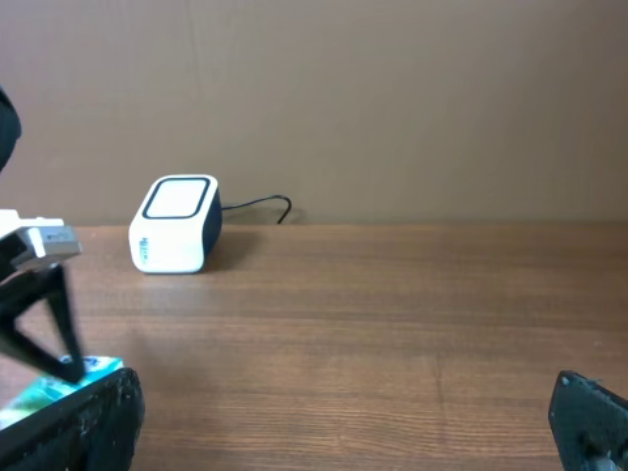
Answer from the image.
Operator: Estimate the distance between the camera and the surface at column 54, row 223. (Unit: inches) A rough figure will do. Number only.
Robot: 13
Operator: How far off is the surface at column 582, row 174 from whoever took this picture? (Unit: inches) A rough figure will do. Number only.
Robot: 23
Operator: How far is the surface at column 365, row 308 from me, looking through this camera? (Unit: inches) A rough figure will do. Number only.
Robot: 17
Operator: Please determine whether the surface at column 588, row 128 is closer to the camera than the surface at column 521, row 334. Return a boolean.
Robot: false
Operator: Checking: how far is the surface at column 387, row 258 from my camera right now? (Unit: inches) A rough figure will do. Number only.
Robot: 21
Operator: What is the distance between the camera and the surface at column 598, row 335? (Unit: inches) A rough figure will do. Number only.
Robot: 15
